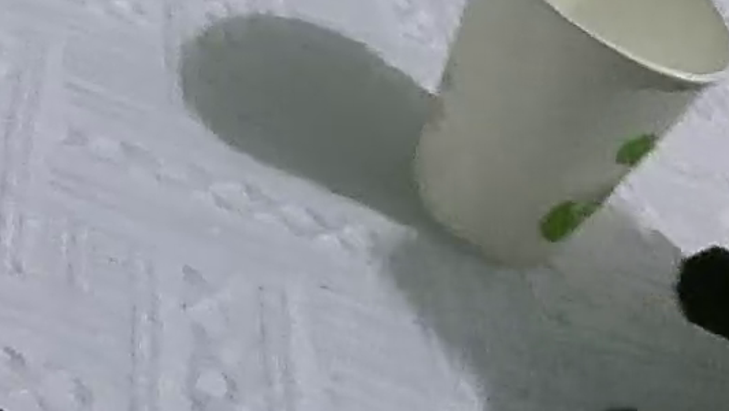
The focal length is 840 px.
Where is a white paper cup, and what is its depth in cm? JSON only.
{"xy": [586, 43], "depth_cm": 17.4}
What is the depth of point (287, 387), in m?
0.192
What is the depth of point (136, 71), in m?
0.250
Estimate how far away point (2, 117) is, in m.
0.223
